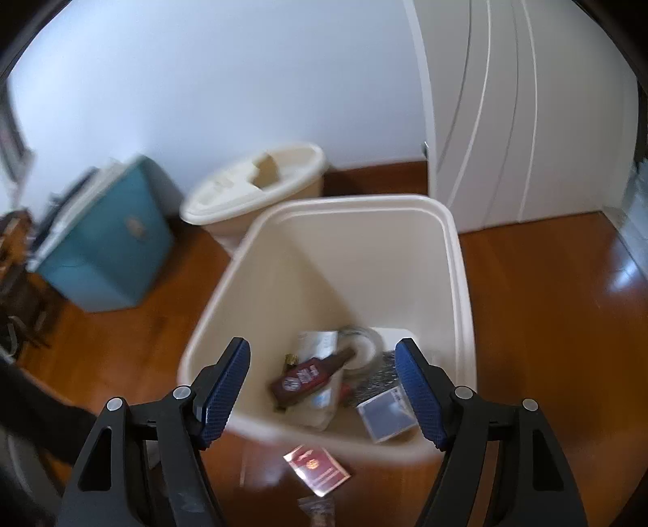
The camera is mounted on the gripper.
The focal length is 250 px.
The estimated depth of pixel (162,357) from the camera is 19.7 inches.
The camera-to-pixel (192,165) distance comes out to 27.6 inches.
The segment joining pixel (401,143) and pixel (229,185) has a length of 19.2 inches.
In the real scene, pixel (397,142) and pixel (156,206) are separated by 33.4 inches, point to point.
